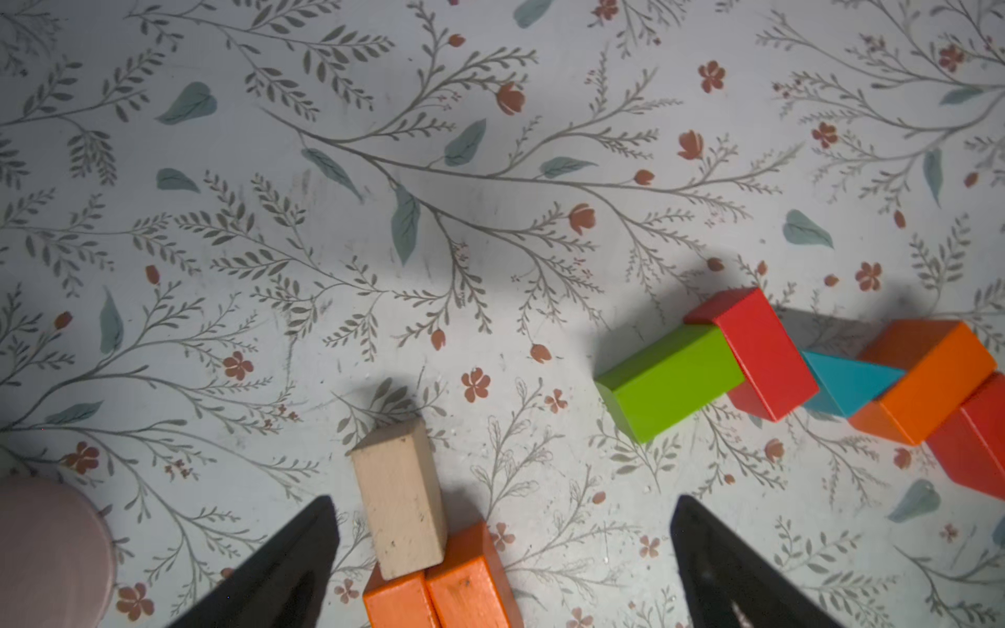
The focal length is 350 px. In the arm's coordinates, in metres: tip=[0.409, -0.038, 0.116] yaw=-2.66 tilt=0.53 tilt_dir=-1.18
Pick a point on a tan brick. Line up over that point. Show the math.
Tan brick: at (400, 496)
Going straight down, the gripper lands at: (492, 422)
Gap right in the picture ≈ -0.043 m
Gap up in the picture ≈ -0.025 m
Picture right, in the arm's axes = (cos(yaw), sin(yaw)) = (cos(-2.66), sin(-2.66)) = (-0.886, -0.463)
Picture up, in the arm's axes = (-sin(yaw), cos(yaw)) = (0.463, -0.886)
Move = gap right × picture right + gap up × picture up = -0.043 × (-0.886, -0.463) + (-0.025) × (0.463, -0.886) = (0.027, 0.042) m
Target = tip + move = (0.409, -0.038) + (0.027, 0.042) = (0.436, 0.004) m
Distance to move = √(0.027² + 0.042²) = 0.050 m
Lined up before moving (within 0.02 m)? 0.050 ≥ 0.02, so no
